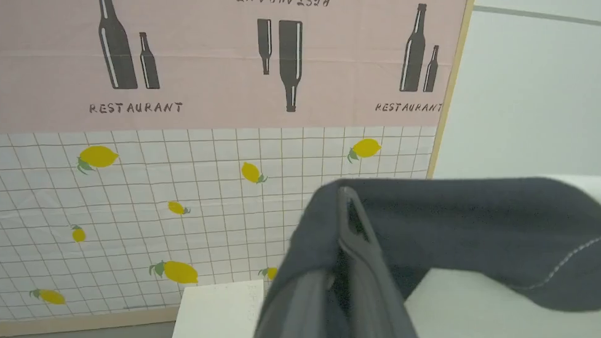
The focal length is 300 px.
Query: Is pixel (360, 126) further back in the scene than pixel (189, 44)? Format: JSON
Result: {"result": true}
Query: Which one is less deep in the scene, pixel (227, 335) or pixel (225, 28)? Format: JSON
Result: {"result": "pixel (225, 28)"}
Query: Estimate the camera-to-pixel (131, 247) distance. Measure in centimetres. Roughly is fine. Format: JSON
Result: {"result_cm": 79}
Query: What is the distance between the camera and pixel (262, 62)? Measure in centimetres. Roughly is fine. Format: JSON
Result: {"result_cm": 62}
